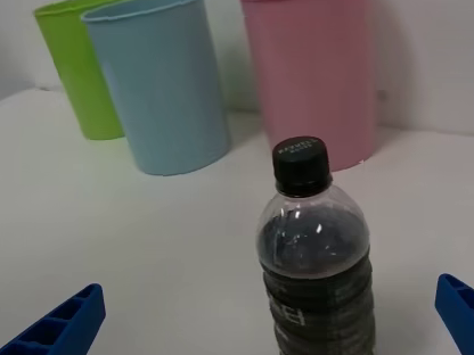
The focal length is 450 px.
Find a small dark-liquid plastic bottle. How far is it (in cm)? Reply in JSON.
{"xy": [316, 274], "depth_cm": 24.6}
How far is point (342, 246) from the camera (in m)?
0.247
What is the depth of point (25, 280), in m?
0.468
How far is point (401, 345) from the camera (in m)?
0.332
